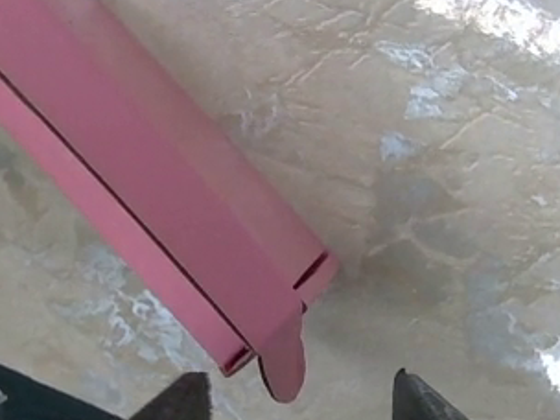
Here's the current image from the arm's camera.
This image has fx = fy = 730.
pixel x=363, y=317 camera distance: 0.234 m
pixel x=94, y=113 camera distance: 0.157 m
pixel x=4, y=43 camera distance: 0.155 m
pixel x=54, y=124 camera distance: 0.153 m
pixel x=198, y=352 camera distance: 0.247 m
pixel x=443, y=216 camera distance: 0.225 m
